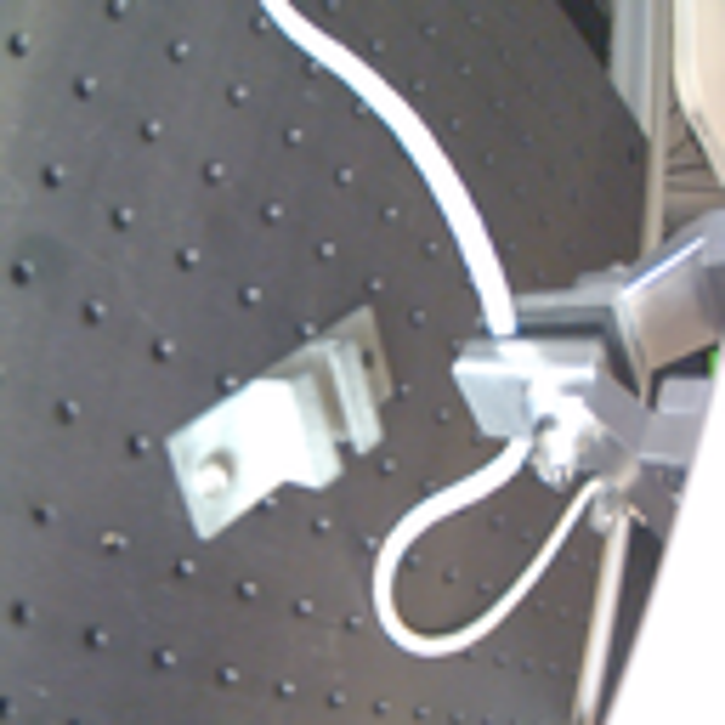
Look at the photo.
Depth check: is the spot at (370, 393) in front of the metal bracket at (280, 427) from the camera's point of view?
no

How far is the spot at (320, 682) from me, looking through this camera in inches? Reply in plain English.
Close to 8.8 in.

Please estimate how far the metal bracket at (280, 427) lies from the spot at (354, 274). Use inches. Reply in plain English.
2.4 in

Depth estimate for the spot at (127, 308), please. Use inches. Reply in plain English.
Depth: 7.1 in.

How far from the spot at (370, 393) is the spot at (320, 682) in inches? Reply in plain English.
It's about 3.5 in.

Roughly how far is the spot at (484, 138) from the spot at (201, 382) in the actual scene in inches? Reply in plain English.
It comes to 6.7 in.

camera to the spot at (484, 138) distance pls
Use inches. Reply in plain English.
11.2 in or so.

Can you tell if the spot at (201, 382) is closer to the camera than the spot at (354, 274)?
yes

